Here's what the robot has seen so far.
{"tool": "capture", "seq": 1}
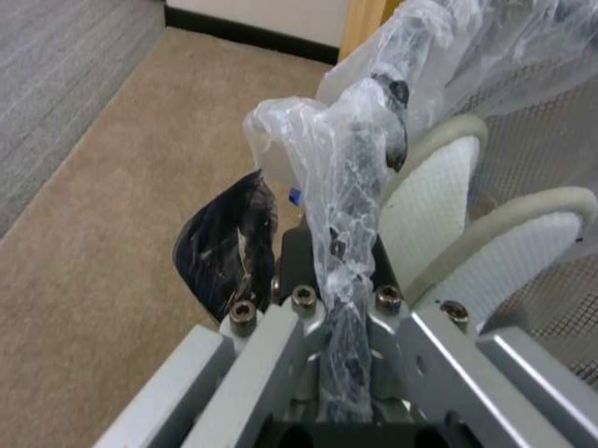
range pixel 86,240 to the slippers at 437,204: 54.8 centimetres.
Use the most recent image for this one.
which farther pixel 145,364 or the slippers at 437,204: Pixel 145,364.
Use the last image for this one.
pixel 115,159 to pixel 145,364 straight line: 35.2 centimetres.
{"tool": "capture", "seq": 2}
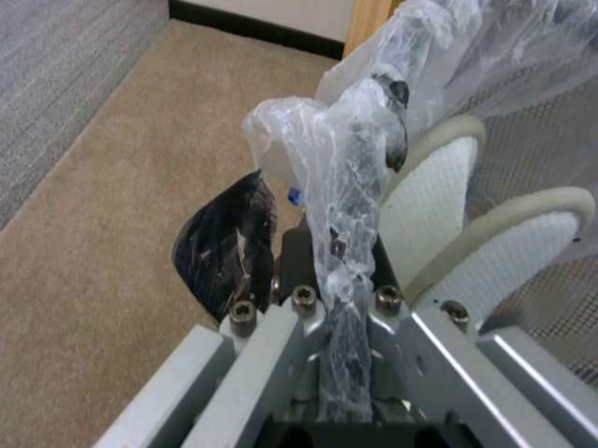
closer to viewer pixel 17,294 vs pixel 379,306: Pixel 379,306.
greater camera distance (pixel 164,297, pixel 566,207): Pixel 164,297.
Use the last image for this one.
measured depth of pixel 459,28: 11.2 centimetres.
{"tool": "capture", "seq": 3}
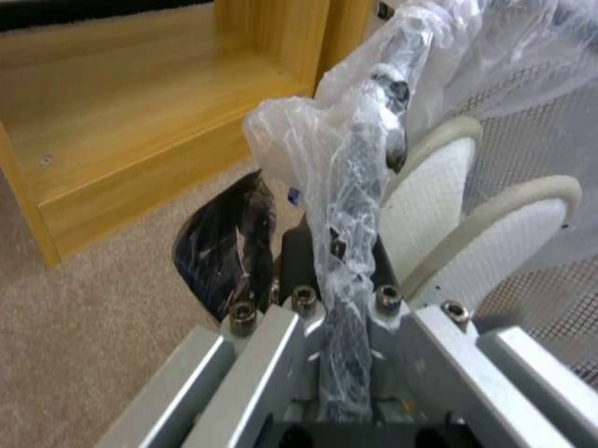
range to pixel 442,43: 11.0 centimetres.
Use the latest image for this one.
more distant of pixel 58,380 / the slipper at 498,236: Pixel 58,380.
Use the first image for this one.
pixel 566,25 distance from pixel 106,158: 69.5 centimetres.
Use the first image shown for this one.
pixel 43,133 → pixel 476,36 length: 78.8 centimetres.
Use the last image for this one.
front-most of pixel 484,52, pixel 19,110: Pixel 484,52.
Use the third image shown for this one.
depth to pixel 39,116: 46.9 centimetres.
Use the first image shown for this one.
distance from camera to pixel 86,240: 49.8 centimetres.
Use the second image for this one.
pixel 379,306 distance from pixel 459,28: 8.3 centimetres.
